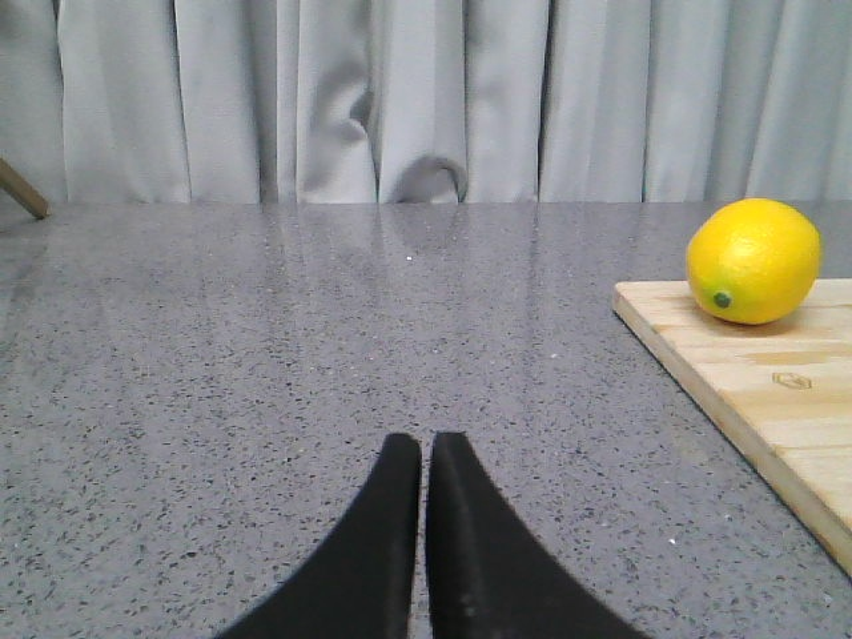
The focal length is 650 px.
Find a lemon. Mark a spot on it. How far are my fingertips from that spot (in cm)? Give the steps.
Where the fingertips would meet: at (424, 479), depth ≈ 11.6 cm
Lemon: at (752, 258), depth ≈ 34.5 cm
Ahead = object depth - fingertip depth = 34.5 - 11.6 = 22.9 cm
Right of the fingertips ≈ 17.0 cm
Down from the fingertips ≈ -5.1 cm
Distance = √(ahead² + right² + down²) = √(22.9² + 17.0² + (-5.1)²) = 29.0 cm
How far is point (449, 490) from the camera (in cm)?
9.1
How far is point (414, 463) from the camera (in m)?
0.100
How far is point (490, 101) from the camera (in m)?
0.717
